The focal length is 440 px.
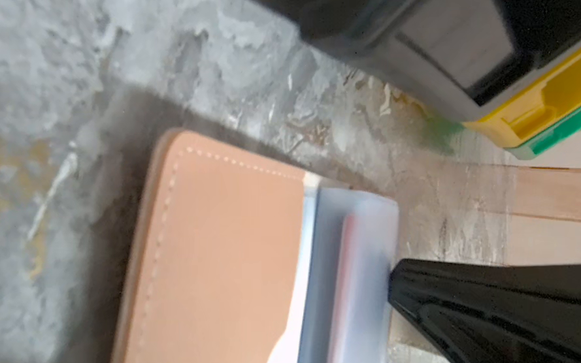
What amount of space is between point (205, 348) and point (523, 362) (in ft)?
0.483

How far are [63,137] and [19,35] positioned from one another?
0.015 meters

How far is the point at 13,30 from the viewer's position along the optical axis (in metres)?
0.058

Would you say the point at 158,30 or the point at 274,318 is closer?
the point at 158,30

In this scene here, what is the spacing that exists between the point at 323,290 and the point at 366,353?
0.041 meters

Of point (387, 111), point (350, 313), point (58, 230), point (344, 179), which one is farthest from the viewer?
point (387, 111)

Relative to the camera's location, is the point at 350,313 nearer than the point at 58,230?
No

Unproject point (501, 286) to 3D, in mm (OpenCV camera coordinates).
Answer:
(71, 35, 169)

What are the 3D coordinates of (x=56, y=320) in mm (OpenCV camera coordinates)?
(-39, 22, 66)

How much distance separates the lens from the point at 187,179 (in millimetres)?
80

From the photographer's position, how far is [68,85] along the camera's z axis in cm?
6.6

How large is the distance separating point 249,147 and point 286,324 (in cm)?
4.8

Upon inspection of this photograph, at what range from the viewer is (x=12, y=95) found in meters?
0.058

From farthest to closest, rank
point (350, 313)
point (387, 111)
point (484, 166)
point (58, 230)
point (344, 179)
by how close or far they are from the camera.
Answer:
point (484, 166), point (387, 111), point (344, 179), point (350, 313), point (58, 230)

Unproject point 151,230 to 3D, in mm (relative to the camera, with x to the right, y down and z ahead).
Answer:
(-25, 8, 73)

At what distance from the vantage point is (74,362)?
70 millimetres

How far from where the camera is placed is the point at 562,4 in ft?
0.536

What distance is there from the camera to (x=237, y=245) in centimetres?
9.7

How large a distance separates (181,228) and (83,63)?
32mm

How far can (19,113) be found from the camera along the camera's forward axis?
59 millimetres

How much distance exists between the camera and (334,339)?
0.135 meters

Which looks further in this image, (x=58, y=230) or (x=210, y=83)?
(x=210, y=83)

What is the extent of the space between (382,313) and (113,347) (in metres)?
0.121
